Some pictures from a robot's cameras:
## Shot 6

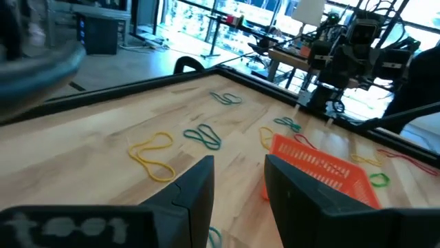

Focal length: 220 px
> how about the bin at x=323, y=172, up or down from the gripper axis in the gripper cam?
Down, as the camera sees it.
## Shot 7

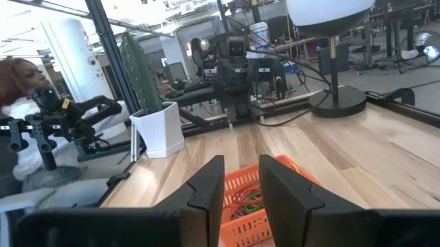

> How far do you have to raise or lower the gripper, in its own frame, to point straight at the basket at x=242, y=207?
Target offset 195 mm down.
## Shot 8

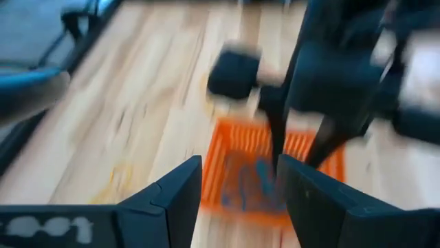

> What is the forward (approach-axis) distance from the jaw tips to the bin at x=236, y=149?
194 mm.
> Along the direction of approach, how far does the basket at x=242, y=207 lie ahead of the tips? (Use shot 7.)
The basket at x=242, y=207 is 195 mm ahead.
